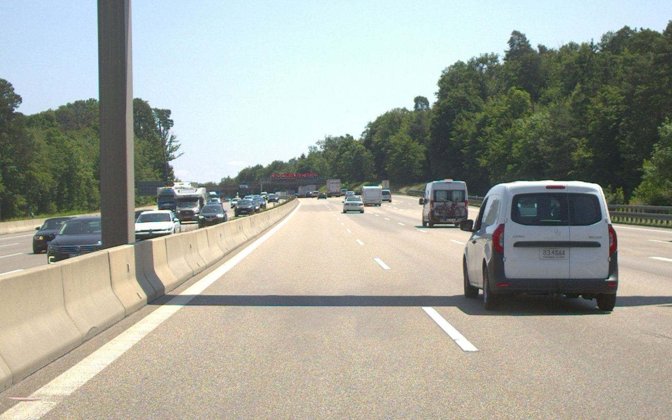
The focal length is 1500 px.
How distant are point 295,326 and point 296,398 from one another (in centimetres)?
634

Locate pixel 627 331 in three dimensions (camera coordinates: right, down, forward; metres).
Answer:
(3.35, 1.39, 17.22)

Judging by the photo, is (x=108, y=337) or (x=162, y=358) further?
(x=108, y=337)

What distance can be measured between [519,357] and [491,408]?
142 inches

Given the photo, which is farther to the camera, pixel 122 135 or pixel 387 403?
pixel 122 135

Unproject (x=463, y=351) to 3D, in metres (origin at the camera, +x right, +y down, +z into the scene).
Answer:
(1.27, 1.40, 14.91)

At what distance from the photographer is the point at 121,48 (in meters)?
24.8

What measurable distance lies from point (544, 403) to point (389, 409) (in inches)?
49.3

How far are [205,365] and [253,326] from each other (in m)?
4.03

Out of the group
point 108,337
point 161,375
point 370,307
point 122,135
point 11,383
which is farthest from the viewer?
point 122,135

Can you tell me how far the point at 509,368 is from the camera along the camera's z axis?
13.5 meters

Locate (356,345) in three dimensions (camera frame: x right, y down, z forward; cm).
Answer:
(21, 139, 1538)

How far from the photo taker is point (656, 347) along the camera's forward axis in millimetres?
15260

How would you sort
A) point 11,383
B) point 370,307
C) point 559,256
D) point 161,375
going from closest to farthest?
point 11,383
point 161,375
point 559,256
point 370,307

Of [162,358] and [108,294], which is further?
[108,294]

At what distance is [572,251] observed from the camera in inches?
746

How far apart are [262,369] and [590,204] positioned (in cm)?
705

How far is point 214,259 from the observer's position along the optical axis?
3168 centimetres

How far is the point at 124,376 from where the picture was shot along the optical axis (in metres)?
12.7

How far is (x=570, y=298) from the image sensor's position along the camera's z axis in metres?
19.5

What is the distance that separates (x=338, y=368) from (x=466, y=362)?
1.27 metres

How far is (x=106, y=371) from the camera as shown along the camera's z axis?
1297cm

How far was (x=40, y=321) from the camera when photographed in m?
13.7
